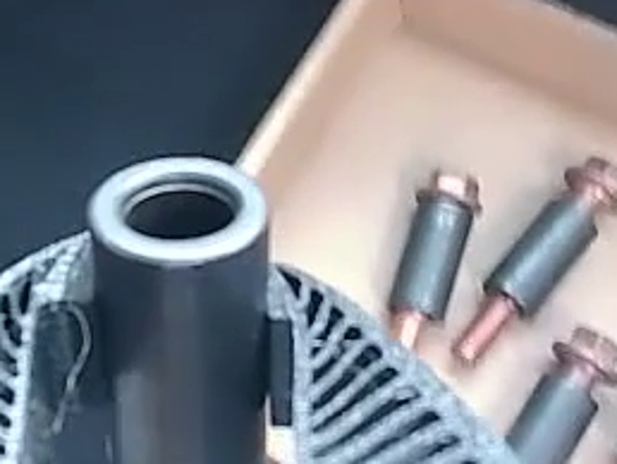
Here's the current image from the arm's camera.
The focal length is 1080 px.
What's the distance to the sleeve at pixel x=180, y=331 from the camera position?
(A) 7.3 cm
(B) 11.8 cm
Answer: (B)
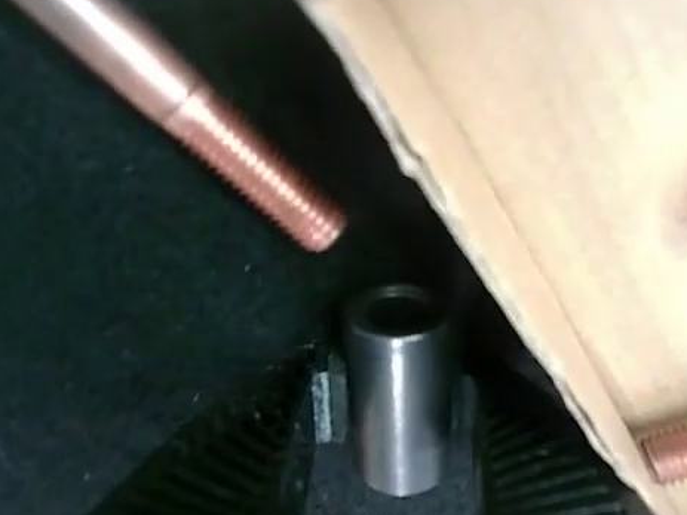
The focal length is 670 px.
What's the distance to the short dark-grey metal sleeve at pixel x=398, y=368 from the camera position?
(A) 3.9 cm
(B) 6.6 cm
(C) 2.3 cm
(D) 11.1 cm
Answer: (D)
